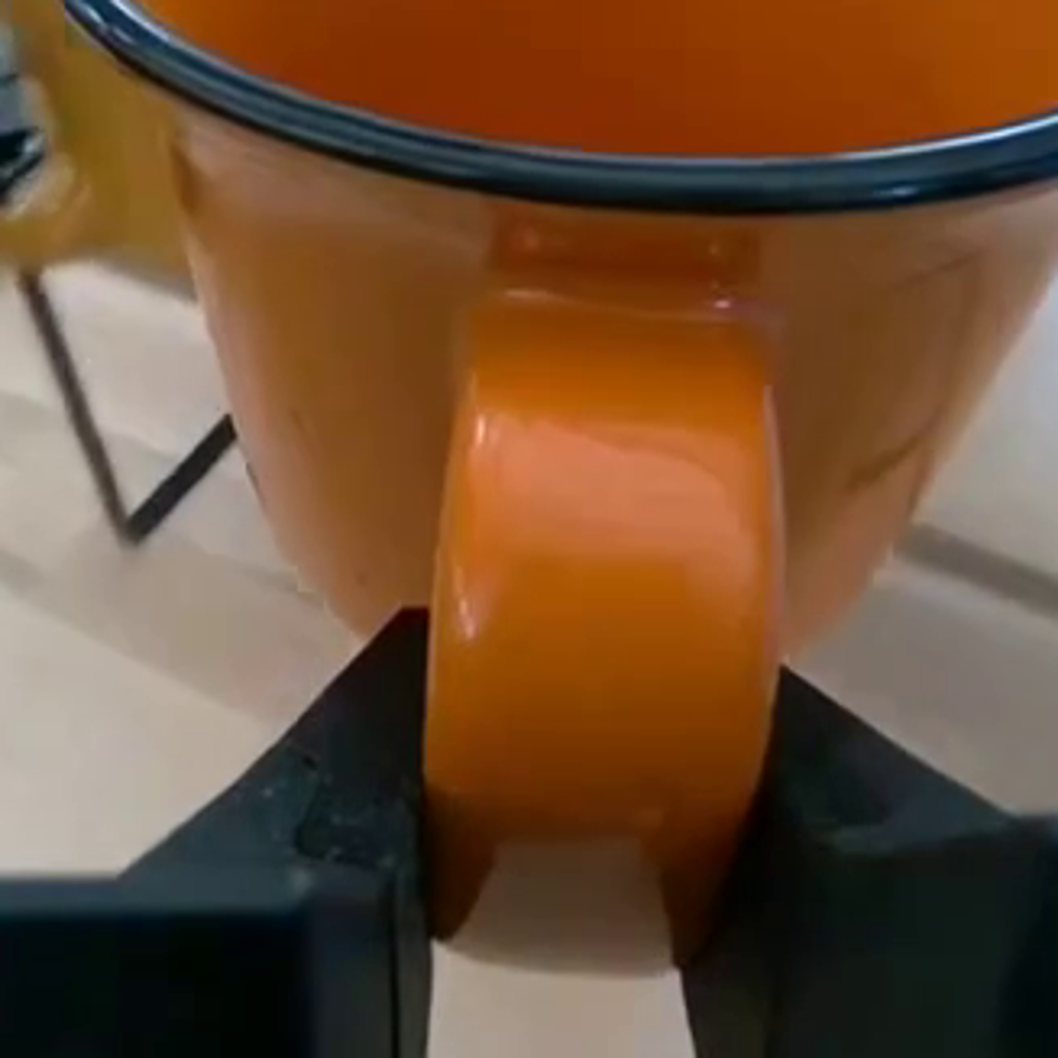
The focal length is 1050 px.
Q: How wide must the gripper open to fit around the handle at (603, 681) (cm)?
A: 2.4
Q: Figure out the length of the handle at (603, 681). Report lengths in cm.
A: 5.4
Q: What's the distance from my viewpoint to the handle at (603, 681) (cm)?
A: 7.0
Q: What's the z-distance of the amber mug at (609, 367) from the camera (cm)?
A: 8.1
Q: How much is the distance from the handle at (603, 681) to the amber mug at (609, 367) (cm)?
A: 2.5
